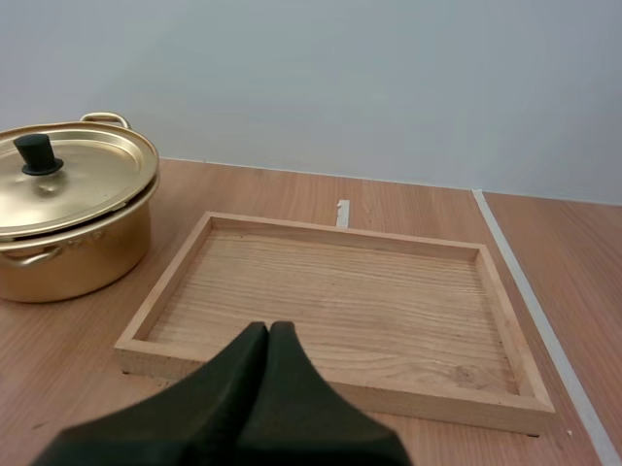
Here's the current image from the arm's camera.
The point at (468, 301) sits 30.0 centimeters from the camera.
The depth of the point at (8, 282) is 25.8 centimeters.
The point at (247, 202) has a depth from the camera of 42.2 centimeters.
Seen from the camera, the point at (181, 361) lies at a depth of 22.9 centimeters.
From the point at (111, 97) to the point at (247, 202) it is 22.3 centimeters.
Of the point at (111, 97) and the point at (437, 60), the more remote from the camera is the point at (111, 97).
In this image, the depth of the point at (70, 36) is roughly 42.2 centimeters.
